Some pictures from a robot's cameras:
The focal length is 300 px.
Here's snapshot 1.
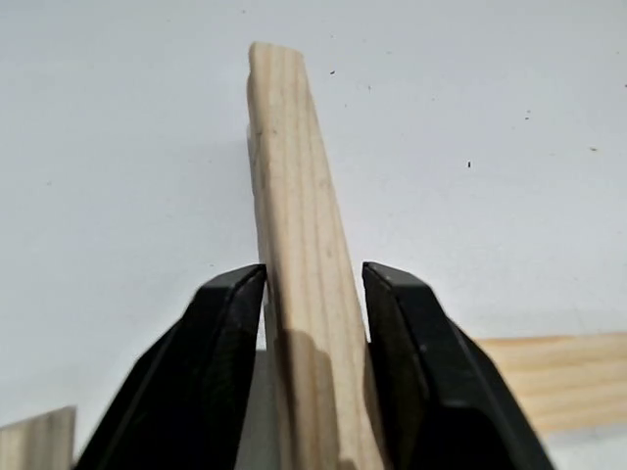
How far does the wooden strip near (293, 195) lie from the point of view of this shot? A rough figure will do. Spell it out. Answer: Ten centimetres
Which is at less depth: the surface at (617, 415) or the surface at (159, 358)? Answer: The surface at (159, 358)
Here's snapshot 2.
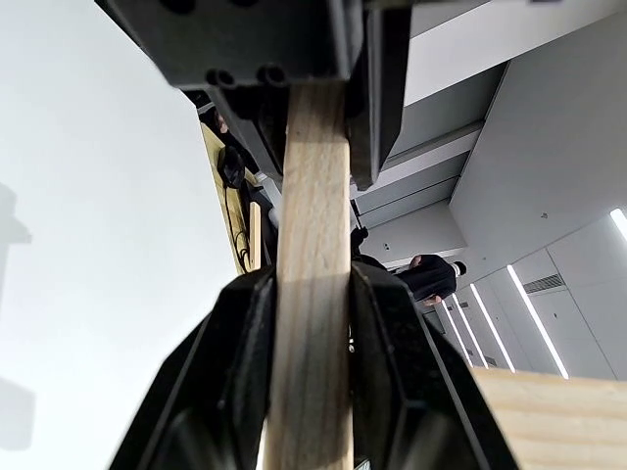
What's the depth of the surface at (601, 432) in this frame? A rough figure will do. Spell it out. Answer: Ten centimetres
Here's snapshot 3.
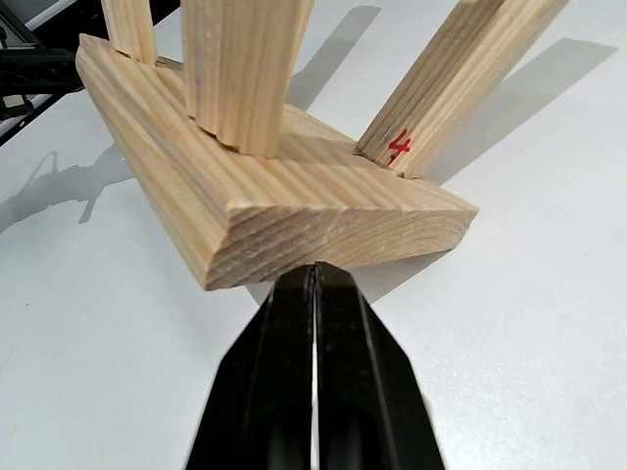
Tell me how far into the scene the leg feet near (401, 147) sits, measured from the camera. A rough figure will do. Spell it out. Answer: Sixteen centimetres
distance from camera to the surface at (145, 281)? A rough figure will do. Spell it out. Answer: Twenty-three centimetres
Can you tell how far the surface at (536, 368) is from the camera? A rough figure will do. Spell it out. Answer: Thirteen centimetres
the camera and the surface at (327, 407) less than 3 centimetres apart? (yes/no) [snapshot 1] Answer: No
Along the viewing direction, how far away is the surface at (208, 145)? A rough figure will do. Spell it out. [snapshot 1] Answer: Fourteen centimetres
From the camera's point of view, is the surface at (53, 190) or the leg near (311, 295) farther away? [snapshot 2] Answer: The surface at (53, 190)
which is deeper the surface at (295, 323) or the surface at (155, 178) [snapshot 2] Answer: The surface at (155, 178)
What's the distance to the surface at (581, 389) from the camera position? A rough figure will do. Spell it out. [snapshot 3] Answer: Twelve centimetres
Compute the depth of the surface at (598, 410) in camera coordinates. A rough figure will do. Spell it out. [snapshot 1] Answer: Ten centimetres
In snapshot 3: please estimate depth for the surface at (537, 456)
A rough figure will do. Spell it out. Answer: Twelve centimetres
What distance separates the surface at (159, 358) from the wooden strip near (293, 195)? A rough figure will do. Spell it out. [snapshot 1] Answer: Six centimetres
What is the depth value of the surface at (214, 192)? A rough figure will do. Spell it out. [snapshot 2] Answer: Fifty centimetres
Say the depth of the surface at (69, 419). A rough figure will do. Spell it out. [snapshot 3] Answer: Nineteen centimetres
